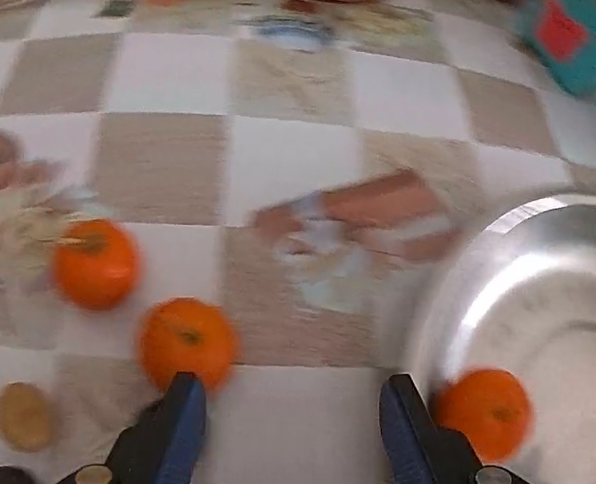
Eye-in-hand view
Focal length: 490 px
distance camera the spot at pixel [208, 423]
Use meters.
0.178 meters
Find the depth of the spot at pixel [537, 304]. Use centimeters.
21.9 centimeters
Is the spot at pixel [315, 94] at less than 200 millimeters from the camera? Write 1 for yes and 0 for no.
0
